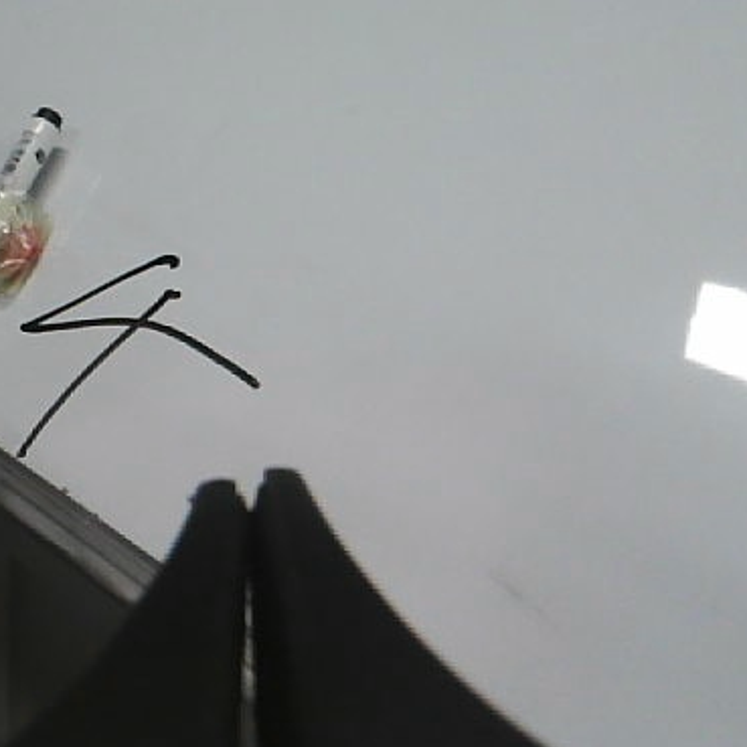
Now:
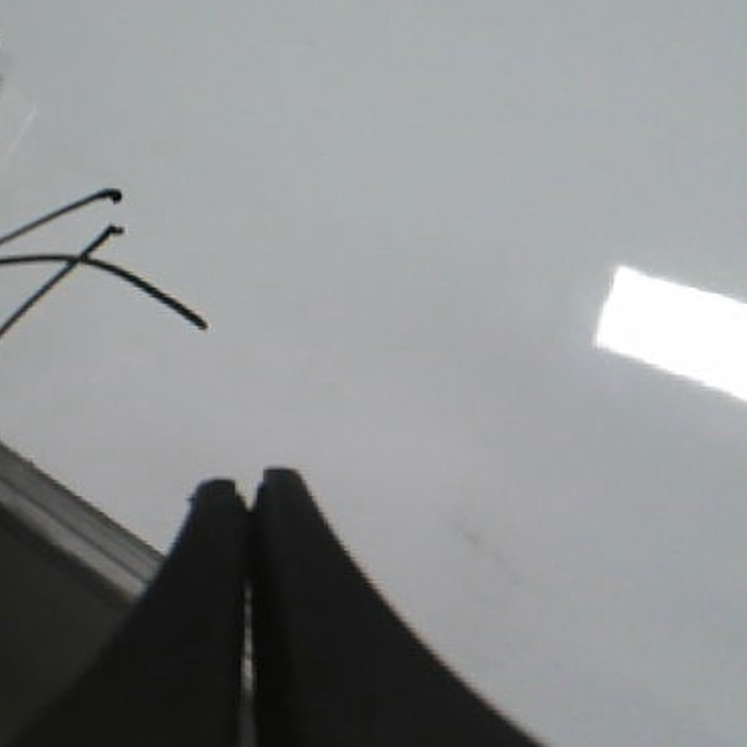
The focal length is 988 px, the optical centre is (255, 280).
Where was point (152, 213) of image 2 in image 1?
[206, 276]
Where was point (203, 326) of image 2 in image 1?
[255, 386]
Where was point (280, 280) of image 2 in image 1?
[323, 340]
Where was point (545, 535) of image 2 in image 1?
[576, 588]
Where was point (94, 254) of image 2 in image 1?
[153, 316]
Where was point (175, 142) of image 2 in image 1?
[225, 209]
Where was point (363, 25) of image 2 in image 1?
[399, 93]
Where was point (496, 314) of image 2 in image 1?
[528, 373]
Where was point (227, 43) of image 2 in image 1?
[272, 113]
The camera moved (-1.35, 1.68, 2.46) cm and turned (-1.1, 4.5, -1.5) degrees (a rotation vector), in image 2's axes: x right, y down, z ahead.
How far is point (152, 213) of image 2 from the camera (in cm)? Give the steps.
In image 1: (206, 276)
Lens distortion: small
Corrected for the turn = (206, 276) rotated by (1.1, -4.5, 1.5) degrees = (128, 255)
Shift in y = 255 - 213 = 42 px
Pixels from centre = 255 - 280 = -25 px
Depth = (focal length * move down - pixels from centre * move ahead) / shift = (988 * 1.68 - (-25) * 2.46) / 42 = (1659.84 - (-61.5)) / 42 = 1721.34 / 42 = 41.0 cm
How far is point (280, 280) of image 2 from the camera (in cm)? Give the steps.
In image 1: (323, 340)
Lens distortion: small
Corrected for the turn = (323, 340) rotated by (1.1, -4.5, 1.5) degrees = (244, 322)
Shift in y = 322 - 280 = 42 px
Pixels from centre = 322 - 280 = 42 px
Depth = (focal length * move down - pixels from centre * move ahead) / shift = (988 * 1.68 - 42 * 2.46) / 42 = (1659.84 - 103.32) / 42 = 1556.52 / 42 = 37.1 cm
